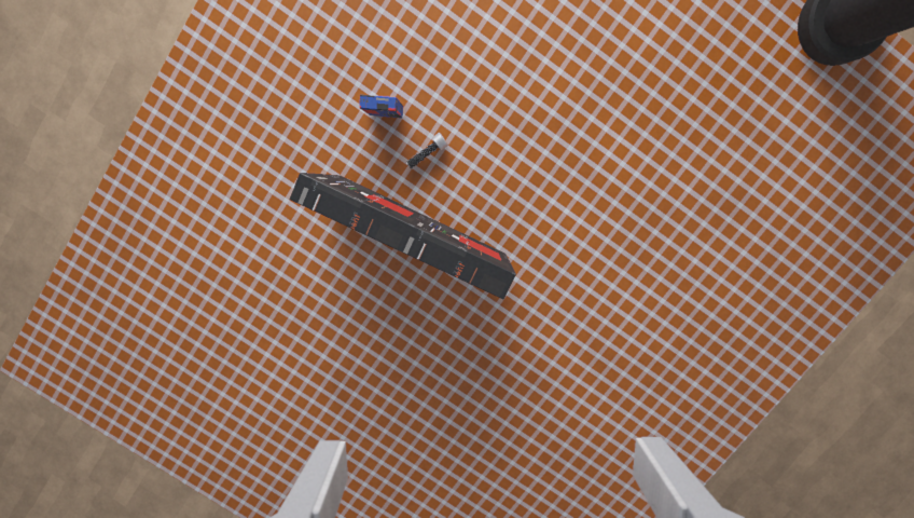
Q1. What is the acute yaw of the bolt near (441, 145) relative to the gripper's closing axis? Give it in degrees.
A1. roughly 35°

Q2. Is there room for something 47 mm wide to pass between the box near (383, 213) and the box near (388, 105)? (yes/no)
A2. yes

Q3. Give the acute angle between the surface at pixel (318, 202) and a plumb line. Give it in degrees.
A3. roughly 90°

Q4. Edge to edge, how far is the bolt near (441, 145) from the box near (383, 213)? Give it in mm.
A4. roughly 44 mm

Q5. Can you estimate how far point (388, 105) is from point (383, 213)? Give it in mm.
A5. roughly 135 mm

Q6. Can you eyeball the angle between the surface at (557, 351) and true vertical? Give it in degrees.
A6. roughly 90°

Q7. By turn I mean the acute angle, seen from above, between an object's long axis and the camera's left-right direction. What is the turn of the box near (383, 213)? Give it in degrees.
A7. roughly 25°

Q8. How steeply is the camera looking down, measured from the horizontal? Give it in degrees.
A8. roughly 80°

